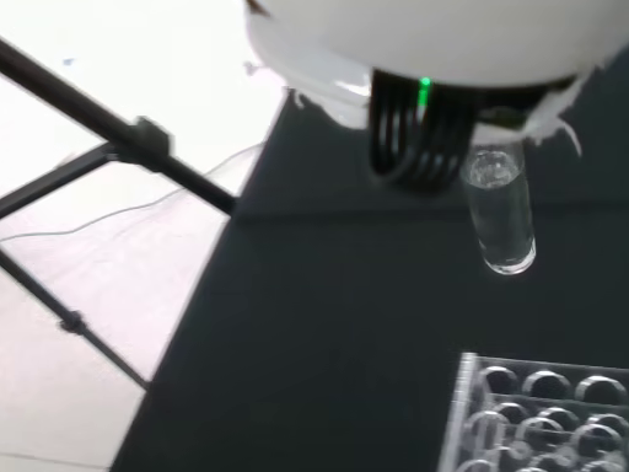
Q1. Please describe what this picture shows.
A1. The picture shows a dark surface with a clear cylindrical container and a transparent holder on it, seen beneath a white and black gripper, with black tripod-like legs standing on a pale floor to the left.

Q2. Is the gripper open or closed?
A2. It appears to be closed.

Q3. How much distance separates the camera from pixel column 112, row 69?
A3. 91.2 inches.

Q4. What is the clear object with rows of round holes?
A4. It is a transparent plastic rack with round openings.

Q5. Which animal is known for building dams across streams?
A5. The beaver.

